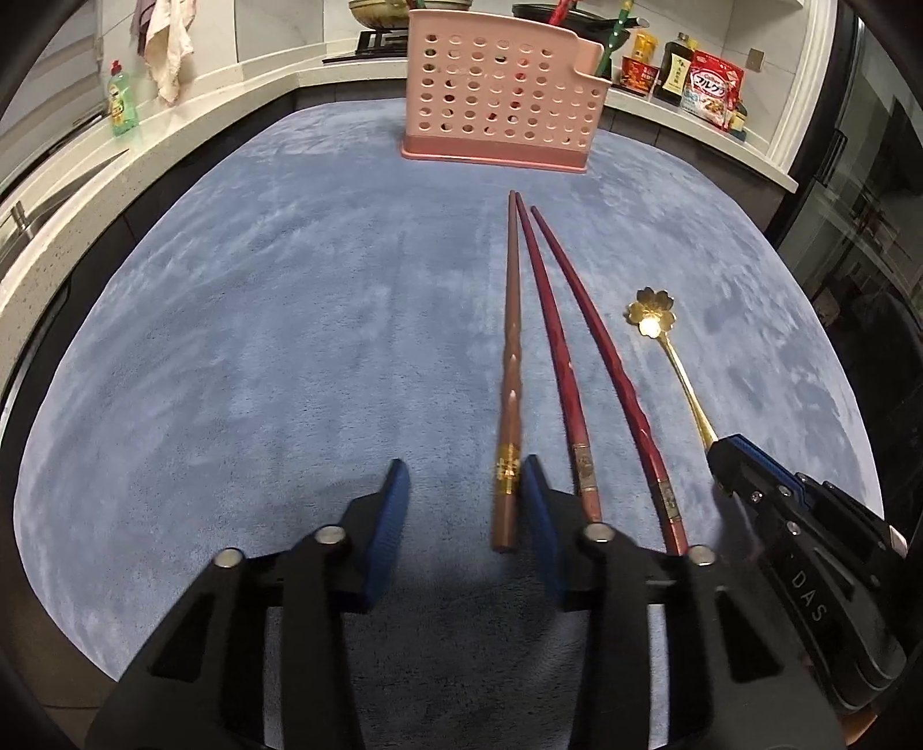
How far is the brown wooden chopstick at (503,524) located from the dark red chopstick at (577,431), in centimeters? Around 4.7 centimetres.
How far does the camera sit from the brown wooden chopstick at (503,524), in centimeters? Around 11.6 centimetres.
